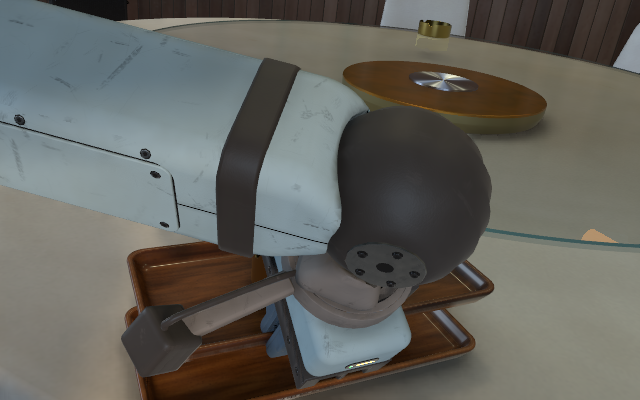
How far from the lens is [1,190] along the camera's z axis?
66.7 cm

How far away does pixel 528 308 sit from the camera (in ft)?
1.850

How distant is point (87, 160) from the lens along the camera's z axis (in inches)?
8.44

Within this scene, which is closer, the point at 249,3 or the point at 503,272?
the point at 503,272

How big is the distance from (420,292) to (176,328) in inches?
9.92

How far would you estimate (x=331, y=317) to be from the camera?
27.1 cm

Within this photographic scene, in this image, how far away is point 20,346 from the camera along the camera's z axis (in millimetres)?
440

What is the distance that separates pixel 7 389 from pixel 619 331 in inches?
21.10

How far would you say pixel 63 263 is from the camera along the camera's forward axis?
547 mm

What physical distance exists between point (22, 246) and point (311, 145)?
46.7 cm

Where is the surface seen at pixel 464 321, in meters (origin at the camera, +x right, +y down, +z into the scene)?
(0.137, 0.115, 0.533)

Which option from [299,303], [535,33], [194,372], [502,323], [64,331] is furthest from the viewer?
[535,33]

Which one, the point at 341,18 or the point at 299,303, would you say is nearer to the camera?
the point at 299,303

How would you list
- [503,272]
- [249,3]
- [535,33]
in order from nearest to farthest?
[503,272] → [535,33] → [249,3]

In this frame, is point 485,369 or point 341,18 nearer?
point 485,369

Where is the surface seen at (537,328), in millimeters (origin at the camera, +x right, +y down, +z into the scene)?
(207, 123, 535)

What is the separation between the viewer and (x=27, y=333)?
0.454m

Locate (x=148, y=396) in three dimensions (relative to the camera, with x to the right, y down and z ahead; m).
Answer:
(-0.119, 0.136, 0.388)

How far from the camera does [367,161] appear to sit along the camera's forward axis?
211 mm

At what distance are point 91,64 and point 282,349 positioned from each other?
209 millimetres

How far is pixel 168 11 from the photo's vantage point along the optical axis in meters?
4.364

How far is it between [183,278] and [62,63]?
25.3 cm

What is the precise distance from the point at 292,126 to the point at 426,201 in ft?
0.189
